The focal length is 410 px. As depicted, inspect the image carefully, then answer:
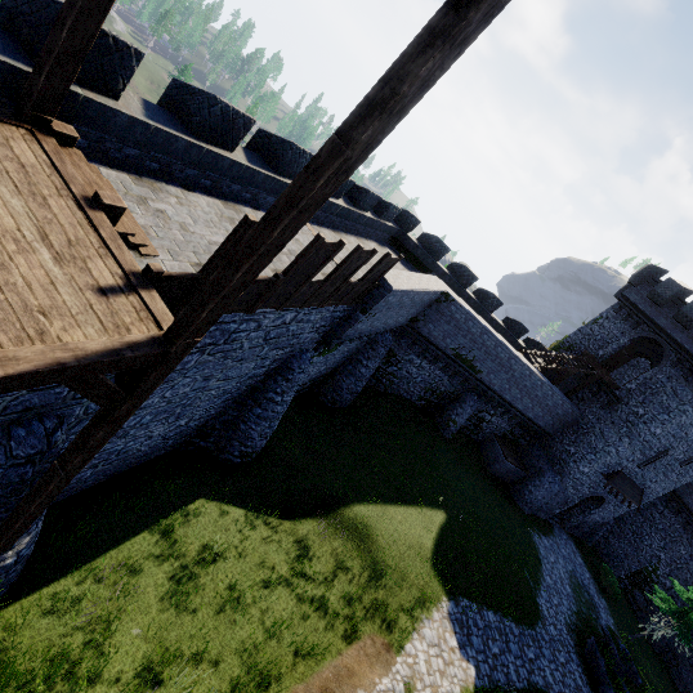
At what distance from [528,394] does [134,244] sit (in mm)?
25468

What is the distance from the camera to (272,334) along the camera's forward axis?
10.8m

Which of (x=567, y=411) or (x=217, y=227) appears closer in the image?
(x=217, y=227)

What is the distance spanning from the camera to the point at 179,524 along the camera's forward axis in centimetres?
1237

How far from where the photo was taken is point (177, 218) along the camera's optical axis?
831 cm

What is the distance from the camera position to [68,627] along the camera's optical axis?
29.4 ft

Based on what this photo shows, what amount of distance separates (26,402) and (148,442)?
20.3 ft

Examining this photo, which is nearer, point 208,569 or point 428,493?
point 208,569

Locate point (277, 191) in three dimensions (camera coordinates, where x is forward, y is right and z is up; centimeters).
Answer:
(1186, -198, 450)

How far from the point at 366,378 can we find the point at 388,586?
999cm

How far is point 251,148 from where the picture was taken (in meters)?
11.6

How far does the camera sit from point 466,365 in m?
23.9

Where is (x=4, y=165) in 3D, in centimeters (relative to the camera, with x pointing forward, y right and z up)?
(494, -406, 216)

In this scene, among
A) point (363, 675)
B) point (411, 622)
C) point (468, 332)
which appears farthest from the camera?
point (468, 332)

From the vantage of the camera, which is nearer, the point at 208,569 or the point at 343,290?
the point at 343,290

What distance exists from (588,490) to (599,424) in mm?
5114

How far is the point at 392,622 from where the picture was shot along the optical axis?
46.0 ft

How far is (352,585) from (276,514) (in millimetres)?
3630

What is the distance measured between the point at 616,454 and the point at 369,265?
865 inches

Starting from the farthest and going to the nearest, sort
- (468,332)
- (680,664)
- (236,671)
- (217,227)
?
1. (680,664)
2. (468,332)
3. (236,671)
4. (217,227)

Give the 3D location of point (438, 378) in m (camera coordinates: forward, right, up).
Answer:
(25.08, 5.65, -1.89)

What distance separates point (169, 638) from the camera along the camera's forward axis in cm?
1004

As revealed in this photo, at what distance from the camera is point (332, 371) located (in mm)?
22199
